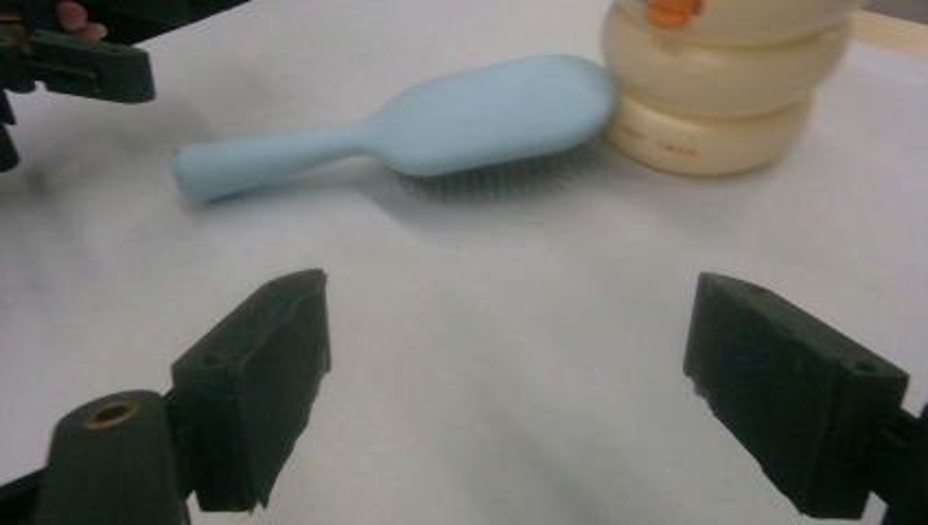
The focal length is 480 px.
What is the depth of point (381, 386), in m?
0.183
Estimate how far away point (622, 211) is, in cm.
22.9
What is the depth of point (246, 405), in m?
0.065
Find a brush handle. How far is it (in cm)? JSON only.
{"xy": [224, 169], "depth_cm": 24.7}
